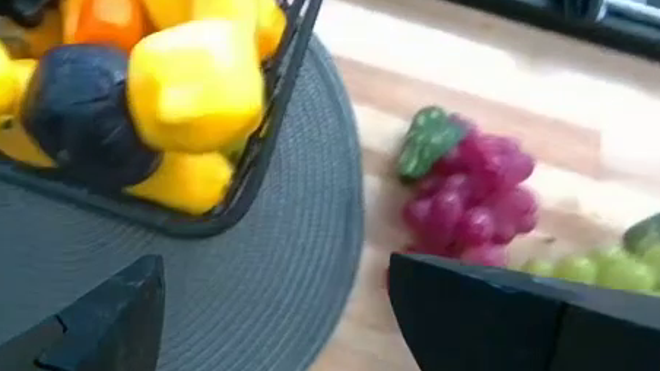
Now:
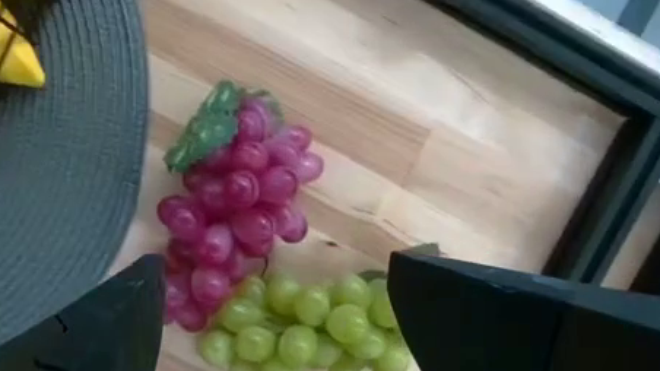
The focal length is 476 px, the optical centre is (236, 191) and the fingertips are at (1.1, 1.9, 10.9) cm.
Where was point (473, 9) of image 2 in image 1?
[611, 28]
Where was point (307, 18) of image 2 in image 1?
[466, 58]
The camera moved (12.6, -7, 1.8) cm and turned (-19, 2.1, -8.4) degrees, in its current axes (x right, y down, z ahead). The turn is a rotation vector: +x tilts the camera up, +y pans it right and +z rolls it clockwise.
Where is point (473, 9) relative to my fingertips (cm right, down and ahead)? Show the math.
Match in image 1: (611, 28)
Lens distortion: small
Without the rotation = (611, 28) rotated by (19, -2.1, 8.4) degrees = (678, -100)
Disparity in x = 678 − 473 = 205 px
Pixels from centre = 678 − 236 = 442 px
Depth = (focal length × move right − pixels from centre × move ahead) ÷ disparity = (476 × 12.6 − 442 × 1.8) ÷ 205 = (5997.6 − 795.6) ÷ 205 = 5202 ÷ 205 = 25.4 cm
Right of the camera ≈ 12.8 cm
Down from the camera ≈ -9.8 cm
From the fingertips = (right, down, depth) − fingertips = (12.8, -9.8, 25.4) − (1.1, 1.9, 10.9) = (11.7, -11.7, 14.5) cm
Between the fingers? no
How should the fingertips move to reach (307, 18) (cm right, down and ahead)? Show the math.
Match in image 1: (466, 58)
Lens distortion: small
Without the rotation = (466, 58) rotated by (19, -2.1, 8.4) degrees = (509, -90)
Disparity in x = 509 − 307 = 202 px
Pixels from centre = 509 − 236 = 273 px
Depth = (focal length × move right − pixels from centre × move ahead) ÷ disparity = (476 × 12.6 − 273 × 1.8) ÷ 202 = (5997.6 − 491.4) ÷ 202 = 5506.2 ÷ 202 = 27.3 cm
Right of the camera = (x − centre x) × depth ÷ focal length = (307 − 236) × 27.3 ÷ 476 = 4.1 cm
Down from the camera = (y − centre y) × depth ÷ focal length = (18 − 191) × 27.3 ÷ 476 = -9.9 cm
From the fingertips = (right, down, depth) − fingertips = (4.1, -9.9, 27.3) − (1.1, 1.9, 10.9) = (3.0, -11.8, 16.4) cm
Between the fingers? no
